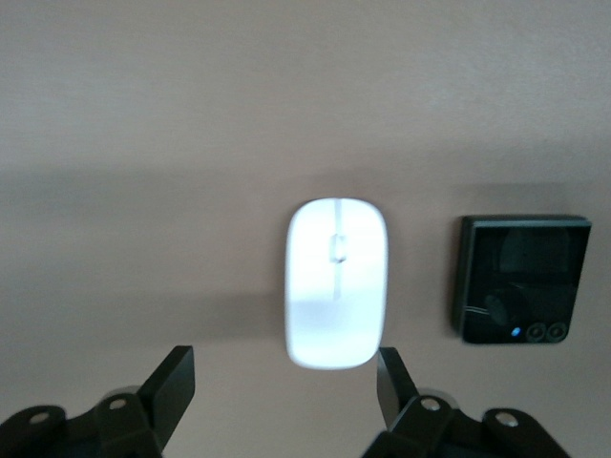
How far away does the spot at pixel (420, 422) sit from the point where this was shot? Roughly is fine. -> approx. 10 cm
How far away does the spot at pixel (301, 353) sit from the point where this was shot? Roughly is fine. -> approx. 23 cm
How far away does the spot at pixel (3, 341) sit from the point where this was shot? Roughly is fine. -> approx. 24 cm
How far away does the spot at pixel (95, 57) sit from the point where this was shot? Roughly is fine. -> approx. 20 cm
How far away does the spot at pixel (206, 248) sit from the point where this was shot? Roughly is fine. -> approx. 23 cm
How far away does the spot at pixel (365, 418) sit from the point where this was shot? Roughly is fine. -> approx. 26 cm
